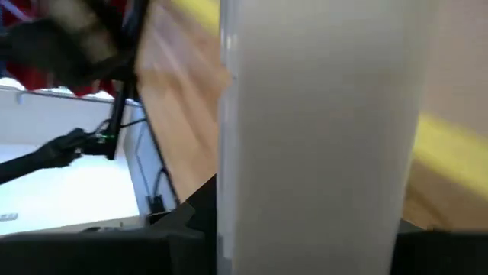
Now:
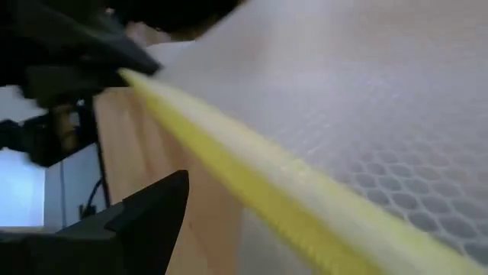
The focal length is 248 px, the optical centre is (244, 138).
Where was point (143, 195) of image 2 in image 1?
on the gripper
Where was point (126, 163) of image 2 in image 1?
[182, 146]
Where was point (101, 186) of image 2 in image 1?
[163, 174]
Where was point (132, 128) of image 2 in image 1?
[179, 107]
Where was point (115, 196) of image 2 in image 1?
[179, 182]
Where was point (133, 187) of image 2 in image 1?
[193, 170]
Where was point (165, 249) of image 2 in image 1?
on the gripper
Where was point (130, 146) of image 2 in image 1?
[182, 126]
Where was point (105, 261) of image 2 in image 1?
on the gripper
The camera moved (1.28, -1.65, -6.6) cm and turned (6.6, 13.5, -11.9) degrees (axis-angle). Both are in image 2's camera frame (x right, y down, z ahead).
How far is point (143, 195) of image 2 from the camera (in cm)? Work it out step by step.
In image 1: it moves with the camera, so can't triangulate
Depth ~ 7.7 cm
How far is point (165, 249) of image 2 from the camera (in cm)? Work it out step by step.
In image 1: it moves with the camera, so can't triangulate
Depth ~ 8.2 cm
